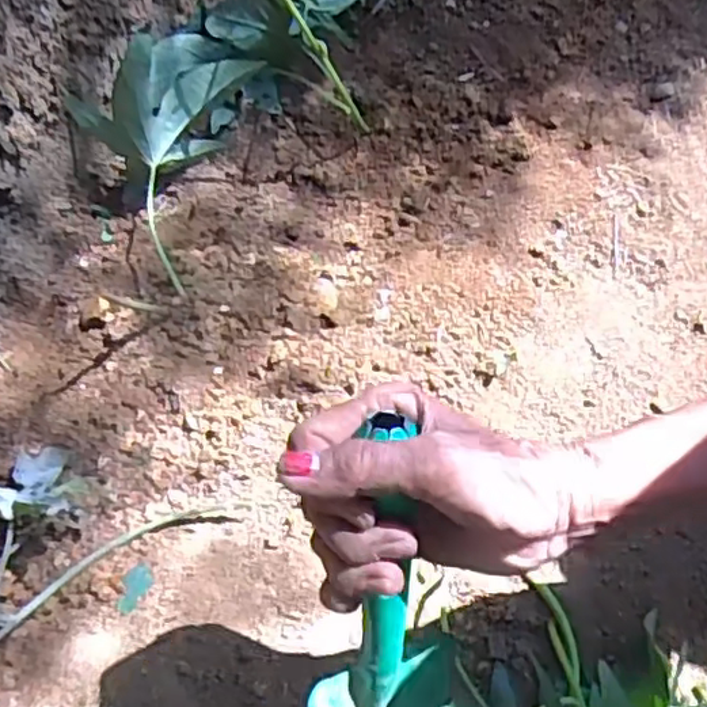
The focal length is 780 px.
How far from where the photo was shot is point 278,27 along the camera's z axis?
677 mm

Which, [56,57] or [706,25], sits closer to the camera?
[56,57]

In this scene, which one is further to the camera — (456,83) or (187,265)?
(456,83)

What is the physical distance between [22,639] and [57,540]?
0.202 ft

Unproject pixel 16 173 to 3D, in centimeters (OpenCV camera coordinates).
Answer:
(-24.6, -13.2, 59.3)

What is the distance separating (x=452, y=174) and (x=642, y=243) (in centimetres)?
16.5

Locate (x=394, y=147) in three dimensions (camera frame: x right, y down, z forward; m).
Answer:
(0.035, -0.175, 0.669)

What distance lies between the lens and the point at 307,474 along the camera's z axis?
26.5cm

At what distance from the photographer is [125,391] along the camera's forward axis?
0.56 meters

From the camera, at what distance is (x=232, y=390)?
553mm

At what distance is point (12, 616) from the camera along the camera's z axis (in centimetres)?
47.4

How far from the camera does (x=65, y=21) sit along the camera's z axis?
573mm

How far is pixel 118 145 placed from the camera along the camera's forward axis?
612 mm

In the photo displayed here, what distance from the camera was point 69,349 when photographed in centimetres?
58.0

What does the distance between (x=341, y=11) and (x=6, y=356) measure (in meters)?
0.39

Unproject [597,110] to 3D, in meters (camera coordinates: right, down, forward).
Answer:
(0.215, -0.213, 0.683)

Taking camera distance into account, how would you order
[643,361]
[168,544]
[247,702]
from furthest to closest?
[643,361] > [168,544] > [247,702]

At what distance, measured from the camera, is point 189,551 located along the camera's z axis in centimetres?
49.6

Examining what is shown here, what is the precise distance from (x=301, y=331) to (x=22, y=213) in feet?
0.78

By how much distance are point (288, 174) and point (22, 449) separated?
300 mm

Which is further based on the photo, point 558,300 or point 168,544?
point 558,300

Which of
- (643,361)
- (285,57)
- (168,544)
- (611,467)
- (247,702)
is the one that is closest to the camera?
(611,467)

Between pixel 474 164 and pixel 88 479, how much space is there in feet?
1.28
